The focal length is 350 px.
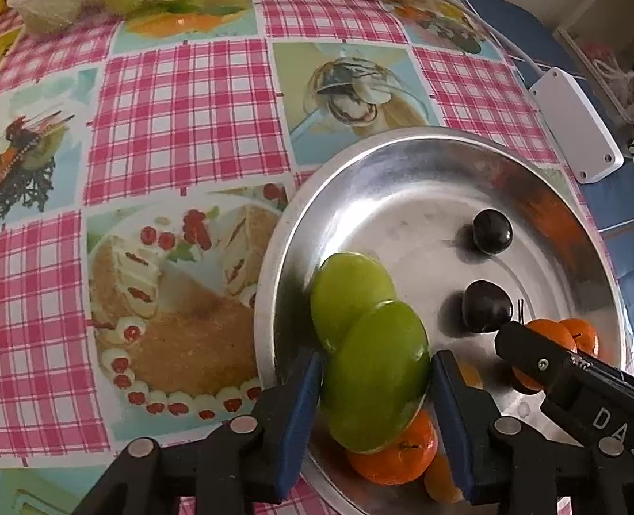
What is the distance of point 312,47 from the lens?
23.1cm

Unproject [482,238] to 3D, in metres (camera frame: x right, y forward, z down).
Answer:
(0.096, 0.191, -0.011)

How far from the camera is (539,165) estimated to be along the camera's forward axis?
0.247 metres

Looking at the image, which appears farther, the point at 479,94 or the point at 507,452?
the point at 479,94

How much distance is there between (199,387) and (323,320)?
6.6 centimetres

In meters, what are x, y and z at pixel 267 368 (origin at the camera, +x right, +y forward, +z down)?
(-0.019, 0.127, 0.041)

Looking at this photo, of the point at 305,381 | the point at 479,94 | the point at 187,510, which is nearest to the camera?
the point at 305,381

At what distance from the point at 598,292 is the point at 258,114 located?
25.4 centimetres

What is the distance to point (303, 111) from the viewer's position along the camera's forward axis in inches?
8.30

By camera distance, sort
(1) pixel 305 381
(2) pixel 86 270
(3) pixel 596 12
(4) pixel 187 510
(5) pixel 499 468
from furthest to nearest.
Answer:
(3) pixel 596 12 → (2) pixel 86 270 → (4) pixel 187 510 → (1) pixel 305 381 → (5) pixel 499 468

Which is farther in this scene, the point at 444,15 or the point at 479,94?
the point at 444,15

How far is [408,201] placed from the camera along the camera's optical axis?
19.9 cm

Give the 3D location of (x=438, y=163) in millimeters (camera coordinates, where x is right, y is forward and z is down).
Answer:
(70, 195, -56)

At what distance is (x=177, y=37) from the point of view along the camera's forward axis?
0.212 meters

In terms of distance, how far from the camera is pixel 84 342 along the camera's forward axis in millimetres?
142

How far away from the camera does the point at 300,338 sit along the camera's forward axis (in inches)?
6.00

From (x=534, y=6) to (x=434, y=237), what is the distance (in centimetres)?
51.6

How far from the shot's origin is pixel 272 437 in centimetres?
7.3

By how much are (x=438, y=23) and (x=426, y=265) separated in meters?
0.269

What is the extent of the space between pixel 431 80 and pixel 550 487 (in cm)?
28.1

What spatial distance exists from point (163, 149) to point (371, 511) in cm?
20.8

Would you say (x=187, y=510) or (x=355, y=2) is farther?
(x=355, y=2)

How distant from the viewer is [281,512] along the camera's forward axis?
13.3cm
